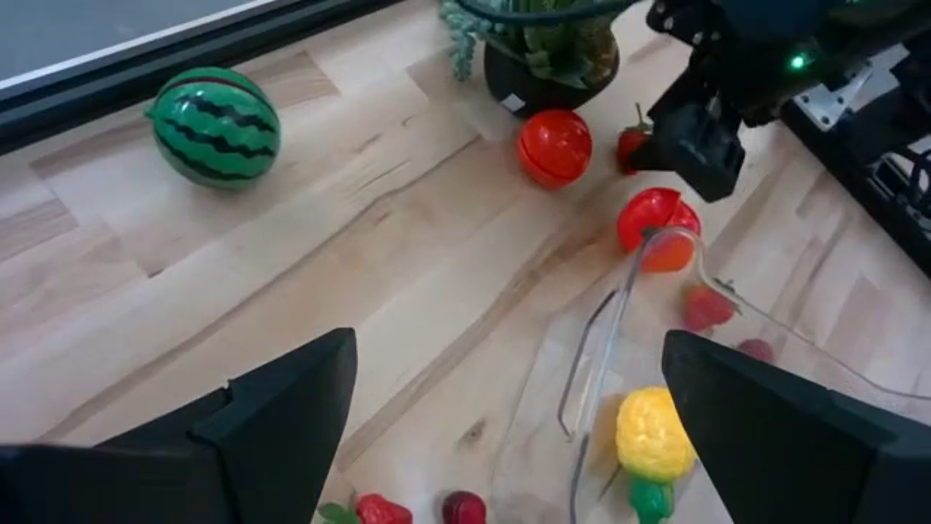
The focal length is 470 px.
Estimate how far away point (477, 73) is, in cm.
37.7
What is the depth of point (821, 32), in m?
0.252
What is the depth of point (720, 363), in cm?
8.6
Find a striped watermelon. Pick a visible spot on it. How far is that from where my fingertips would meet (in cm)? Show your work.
Where the fingertips would meet: pixel (513, 348), depth ≈ 11.0 cm
Striped watermelon: pixel (216, 128), depth ≈ 23.1 cm
Forward = object depth − fingertip depth = 23.1 − 11.0 = 12.1 cm
Right of the fingertips ≈ -13.5 cm
Down from the fingertips ≈ -8.7 cm
Distance = √(forward² + right² + down²) = √(12.1² + (-13.5)² + (-8.7)²) = 20.1 cm
